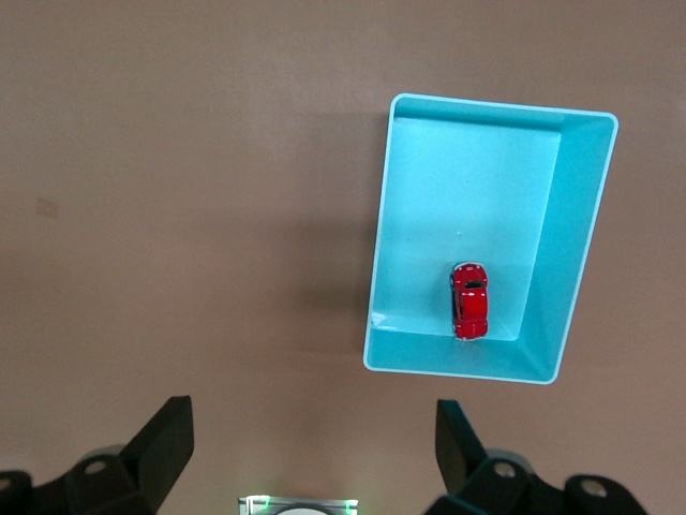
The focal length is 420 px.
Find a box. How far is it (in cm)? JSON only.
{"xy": [573, 236], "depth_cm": 49.3}
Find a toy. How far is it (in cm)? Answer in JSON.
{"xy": [470, 300], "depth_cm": 55.0}
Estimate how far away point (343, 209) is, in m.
0.562
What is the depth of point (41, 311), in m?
0.601
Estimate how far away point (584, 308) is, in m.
0.592
